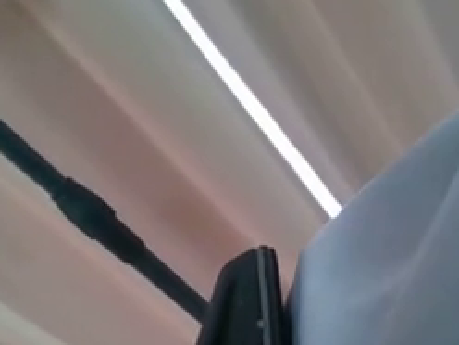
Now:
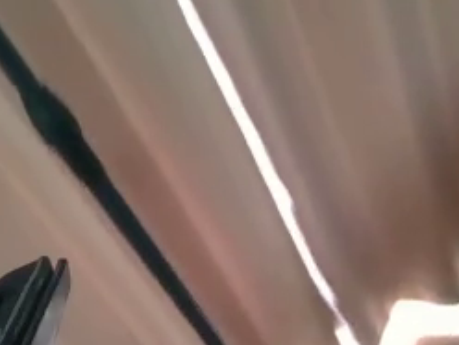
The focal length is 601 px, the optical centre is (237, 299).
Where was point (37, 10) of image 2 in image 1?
[67, 87]
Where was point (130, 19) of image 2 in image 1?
[158, 78]
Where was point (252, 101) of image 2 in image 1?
[296, 132]
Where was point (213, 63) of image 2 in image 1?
[250, 104]
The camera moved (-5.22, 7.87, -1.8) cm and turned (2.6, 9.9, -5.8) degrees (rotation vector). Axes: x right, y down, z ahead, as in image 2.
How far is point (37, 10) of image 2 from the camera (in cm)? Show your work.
Same point in image 1: (67, 87)
Lens distortion: small
Corrected for the turn = (67, 87) rotated by (-2.6, -9.9, 5.8) degrees = (-25, 83)
Disparity in y = 83 - 10 = 73 px
Pixels from centre = 83 - 299 = -216 px
Depth = (focal length · move down - pixels from centre · move ahead) / disparity = (601 · 7.87 - (-216) · (-1.8)) / 73 = (4729.87 - 388.8) / 73 = 4341.07 / 73 = 59.5 cm
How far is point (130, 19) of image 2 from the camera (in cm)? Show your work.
Same point in image 1: (158, 78)
Lens distortion: small
Corrected for the turn = (158, 78) rotated by (-2.6, -9.9, 5.8) degrees = (73, 89)
Disparity in y = 89 - 19 = 70 px
Pixels from centre = 89 - 299 = -210 px
Depth = (focal length · move down - pixels from centre · move ahead) / disparity = (601 · 7.87 - (-210) · (-1.8)) / 70 = (4729.87 - 378) / 70 = 4351.87 / 70 = 62.2 cm
